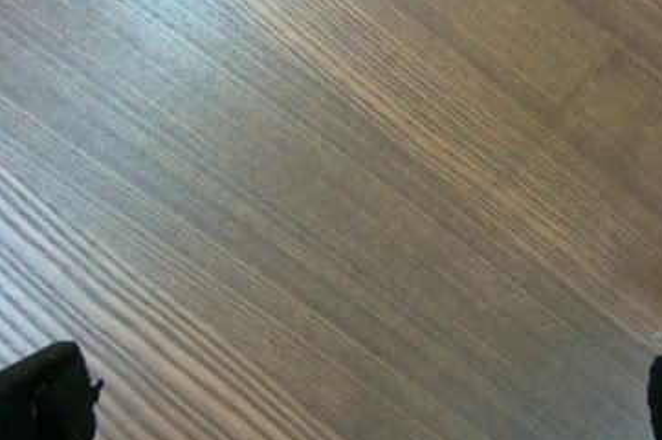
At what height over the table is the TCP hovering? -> 7.0 inches
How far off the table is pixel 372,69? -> 0.0 inches
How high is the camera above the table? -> 10.8 inches
